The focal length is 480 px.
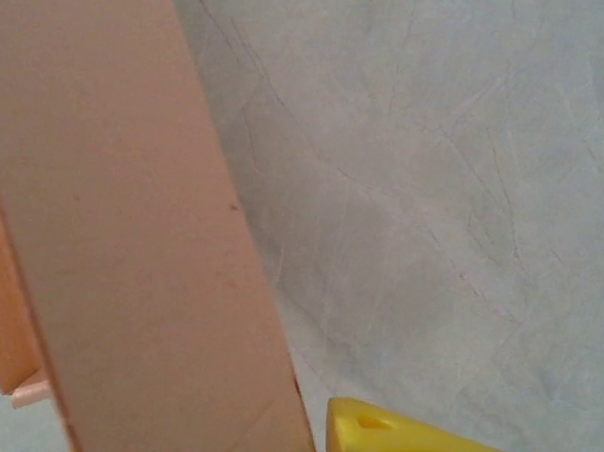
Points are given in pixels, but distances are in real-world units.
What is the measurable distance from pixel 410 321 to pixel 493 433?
5.8cm

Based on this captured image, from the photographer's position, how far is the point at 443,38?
0.20 metres

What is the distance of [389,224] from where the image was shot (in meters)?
0.21

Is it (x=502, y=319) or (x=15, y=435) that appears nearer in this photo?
(x=502, y=319)

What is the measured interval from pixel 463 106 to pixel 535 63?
0.03 metres

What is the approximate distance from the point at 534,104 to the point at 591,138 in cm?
2.6

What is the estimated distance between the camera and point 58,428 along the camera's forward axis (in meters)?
0.22

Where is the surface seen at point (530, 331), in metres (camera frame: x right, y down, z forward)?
(0.095, 0.044, 0.201)

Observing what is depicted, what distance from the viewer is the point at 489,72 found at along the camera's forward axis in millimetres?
203

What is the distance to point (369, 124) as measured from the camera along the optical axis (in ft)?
0.68

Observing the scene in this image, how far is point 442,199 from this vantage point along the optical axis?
0.20 meters

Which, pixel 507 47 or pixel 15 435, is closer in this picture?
pixel 507 47

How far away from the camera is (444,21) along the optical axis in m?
0.20

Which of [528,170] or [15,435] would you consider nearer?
[528,170]

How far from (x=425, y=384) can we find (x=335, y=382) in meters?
0.04

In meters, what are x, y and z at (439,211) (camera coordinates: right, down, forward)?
(0.058, -0.006, 0.205)

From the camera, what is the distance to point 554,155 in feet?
0.66

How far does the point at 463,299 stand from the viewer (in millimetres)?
204

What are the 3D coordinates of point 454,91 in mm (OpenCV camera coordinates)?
(63, -56, 204)

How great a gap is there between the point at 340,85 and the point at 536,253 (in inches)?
4.26

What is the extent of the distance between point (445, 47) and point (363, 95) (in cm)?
3.9
